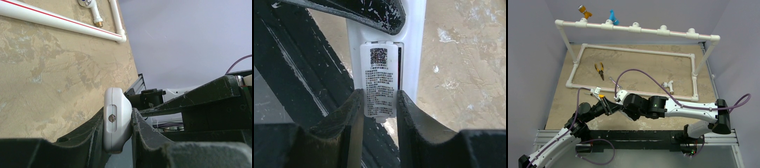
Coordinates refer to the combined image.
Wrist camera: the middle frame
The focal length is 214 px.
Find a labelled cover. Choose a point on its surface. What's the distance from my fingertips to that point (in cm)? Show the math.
Where the fingertips would meet: at (380, 94), depth ≈ 14.8 cm
Labelled cover: at (380, 69), depth ≈ 14.1 cm
Forward = object depth - fingertip depth = 14.1 - 14.8 = -0.7 cm
Right of the fingertips ≈ 0.0 cm
Down from the fingertips ≈ -1.8 cm
Total distance = √(forward² + right² + down²) = √((-0.7)² + 0.0² + (-1.8)²) = 1.9 cm
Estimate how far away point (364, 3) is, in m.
0.115
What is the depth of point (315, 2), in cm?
11.3
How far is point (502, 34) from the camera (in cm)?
29.3
